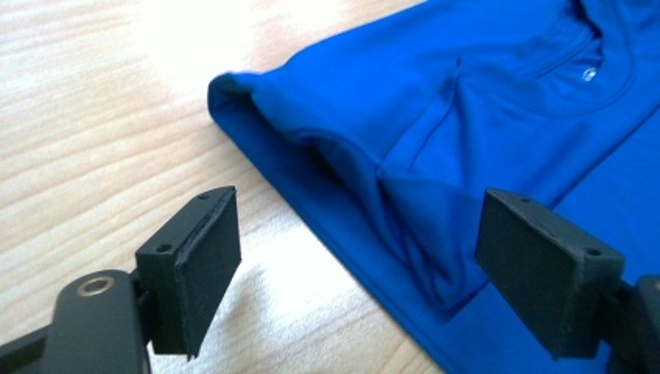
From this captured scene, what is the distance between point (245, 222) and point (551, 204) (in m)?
0.123

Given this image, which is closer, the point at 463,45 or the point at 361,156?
the point at 361,156

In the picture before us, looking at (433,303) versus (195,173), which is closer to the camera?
(433,303)

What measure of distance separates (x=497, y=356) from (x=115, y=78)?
0.202 meters

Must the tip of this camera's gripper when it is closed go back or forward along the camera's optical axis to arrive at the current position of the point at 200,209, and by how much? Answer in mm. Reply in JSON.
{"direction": "back", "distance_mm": 32}

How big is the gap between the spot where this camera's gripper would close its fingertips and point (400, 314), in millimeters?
39

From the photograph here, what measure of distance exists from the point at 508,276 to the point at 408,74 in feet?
0.420

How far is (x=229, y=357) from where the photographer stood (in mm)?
105

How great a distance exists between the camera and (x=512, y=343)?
9.3 centimetres

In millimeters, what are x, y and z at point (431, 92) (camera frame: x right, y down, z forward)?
(53, -49, 175)

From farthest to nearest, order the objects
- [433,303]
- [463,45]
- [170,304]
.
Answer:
[463,45] > [433,303] > [170,304]

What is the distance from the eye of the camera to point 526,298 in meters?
0.078

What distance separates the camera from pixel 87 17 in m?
0.200

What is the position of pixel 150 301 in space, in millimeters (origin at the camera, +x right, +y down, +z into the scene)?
(-35, 22, 65)

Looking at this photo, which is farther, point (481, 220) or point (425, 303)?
point (425, 303)

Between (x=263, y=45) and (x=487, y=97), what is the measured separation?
4.99 inches

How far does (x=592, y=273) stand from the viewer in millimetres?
63

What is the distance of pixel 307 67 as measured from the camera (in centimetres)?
17.8

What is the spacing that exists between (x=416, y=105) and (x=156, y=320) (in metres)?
0.145

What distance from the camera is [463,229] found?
0.380 ft

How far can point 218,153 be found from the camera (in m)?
0.149

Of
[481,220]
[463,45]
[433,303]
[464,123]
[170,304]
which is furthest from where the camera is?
[463,45]

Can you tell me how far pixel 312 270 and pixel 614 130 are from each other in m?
0.166

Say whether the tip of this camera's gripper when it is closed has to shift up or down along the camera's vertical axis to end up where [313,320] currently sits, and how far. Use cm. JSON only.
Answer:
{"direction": "down", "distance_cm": 3.7}

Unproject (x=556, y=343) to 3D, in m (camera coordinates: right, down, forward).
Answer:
(0.047, 0.032, 0.069)

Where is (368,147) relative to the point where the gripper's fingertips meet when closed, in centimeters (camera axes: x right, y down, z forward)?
(0.7, -2.4, 3.1)

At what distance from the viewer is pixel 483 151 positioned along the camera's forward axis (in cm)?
14.9
